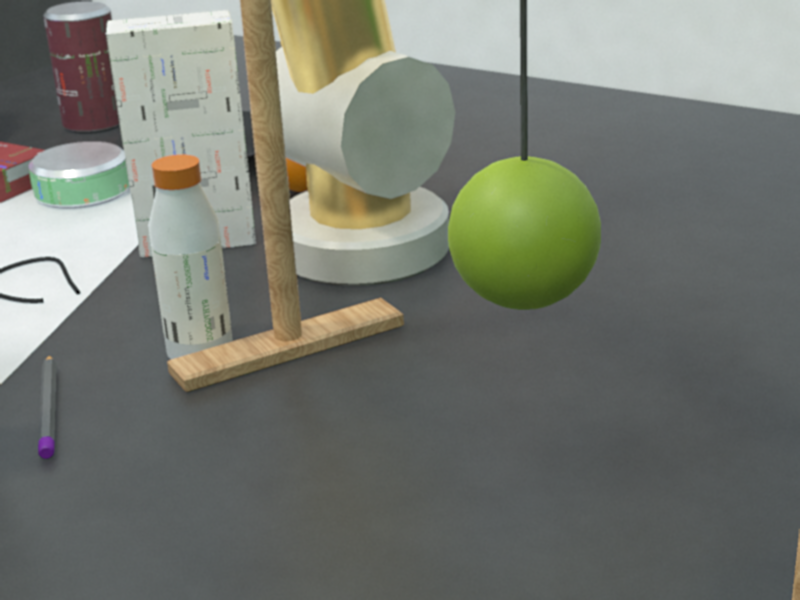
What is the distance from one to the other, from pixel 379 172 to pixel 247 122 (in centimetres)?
38.4

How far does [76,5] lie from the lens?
1.282 meters

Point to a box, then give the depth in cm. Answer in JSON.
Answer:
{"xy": [182, 113], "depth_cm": 95.9}

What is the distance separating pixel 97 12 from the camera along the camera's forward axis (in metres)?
1.255

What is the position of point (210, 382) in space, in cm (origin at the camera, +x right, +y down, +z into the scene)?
(-12.1, 5.3, 81.1)

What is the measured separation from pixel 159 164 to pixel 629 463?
34.3 cm

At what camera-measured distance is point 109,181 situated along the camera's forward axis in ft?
3.631

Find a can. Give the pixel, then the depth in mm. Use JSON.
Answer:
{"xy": [79, 175], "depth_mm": 1090}

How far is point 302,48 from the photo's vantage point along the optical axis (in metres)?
0.884

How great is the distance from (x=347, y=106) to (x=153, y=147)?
18.0 centimetres

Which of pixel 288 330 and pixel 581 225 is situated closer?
pixel 581 225

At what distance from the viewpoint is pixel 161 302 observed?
2.730 feet

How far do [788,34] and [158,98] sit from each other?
11.290 feet

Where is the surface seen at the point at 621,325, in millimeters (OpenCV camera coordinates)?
(150, 17, 861)

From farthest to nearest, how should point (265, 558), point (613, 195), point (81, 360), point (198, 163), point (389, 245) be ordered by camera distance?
1. point (613, 195)
2. point (389, 245)
3. point (81, 360)
4. point (198, 163)
5. point (265, 558)

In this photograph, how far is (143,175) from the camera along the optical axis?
3.197 ft

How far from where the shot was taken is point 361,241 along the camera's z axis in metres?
0.924

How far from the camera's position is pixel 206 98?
95.8 centimetres

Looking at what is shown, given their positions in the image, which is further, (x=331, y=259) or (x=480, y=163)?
(x=480, y=163)
